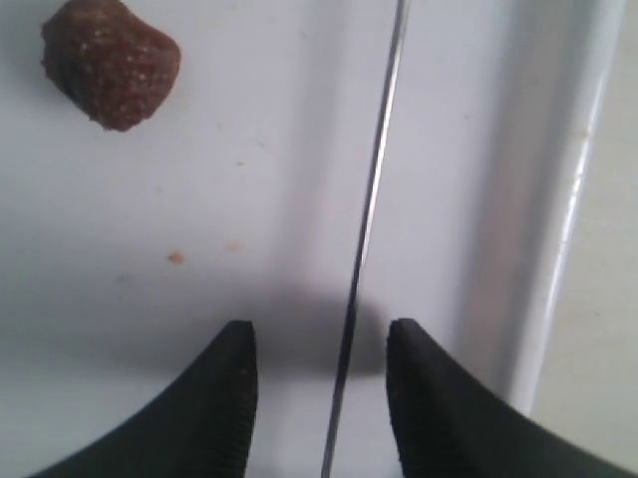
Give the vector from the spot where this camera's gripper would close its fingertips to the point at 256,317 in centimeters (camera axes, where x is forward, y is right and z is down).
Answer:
(0.4, -1.7, -0.9)

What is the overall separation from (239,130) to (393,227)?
0.142 ft

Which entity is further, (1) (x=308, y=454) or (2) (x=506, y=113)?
(1) (x=308, y=454)

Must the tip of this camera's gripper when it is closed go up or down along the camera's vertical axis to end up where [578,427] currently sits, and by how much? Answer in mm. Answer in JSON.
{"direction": "down", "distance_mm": 23}

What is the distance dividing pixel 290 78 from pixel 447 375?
0.232 feet

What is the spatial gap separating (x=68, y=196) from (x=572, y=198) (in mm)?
121

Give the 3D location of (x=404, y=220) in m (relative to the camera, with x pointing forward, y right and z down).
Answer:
(0.119, 0.021, 0.000)

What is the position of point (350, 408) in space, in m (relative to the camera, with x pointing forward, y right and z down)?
(0.131, 0.009, 0.050)

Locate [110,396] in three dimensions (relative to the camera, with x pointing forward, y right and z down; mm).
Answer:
(129, -54, 46)

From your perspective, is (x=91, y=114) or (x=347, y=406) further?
(x=347, y=406)

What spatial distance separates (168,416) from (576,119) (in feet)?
0.350

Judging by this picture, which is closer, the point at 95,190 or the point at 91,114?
the point at 91,114

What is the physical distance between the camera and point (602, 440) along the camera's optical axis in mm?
135

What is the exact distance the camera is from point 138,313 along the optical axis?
0.406 ft

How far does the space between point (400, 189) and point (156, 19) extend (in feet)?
0.219

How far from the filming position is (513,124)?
11.3 centimetres

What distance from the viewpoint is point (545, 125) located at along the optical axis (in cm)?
11.2

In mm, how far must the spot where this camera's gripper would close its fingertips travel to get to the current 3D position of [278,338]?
13

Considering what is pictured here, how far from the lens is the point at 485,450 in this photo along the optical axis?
0.067 meters

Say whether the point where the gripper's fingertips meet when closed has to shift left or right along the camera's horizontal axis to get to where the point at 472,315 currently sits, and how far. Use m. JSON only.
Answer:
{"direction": "right", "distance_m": 0.038}

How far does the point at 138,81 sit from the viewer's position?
9.3 centimetres

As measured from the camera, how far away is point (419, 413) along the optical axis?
9.1cm

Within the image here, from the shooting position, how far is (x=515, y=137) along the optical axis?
0.114 meters

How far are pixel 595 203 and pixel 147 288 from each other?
0.112m

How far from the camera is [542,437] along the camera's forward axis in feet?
0.233
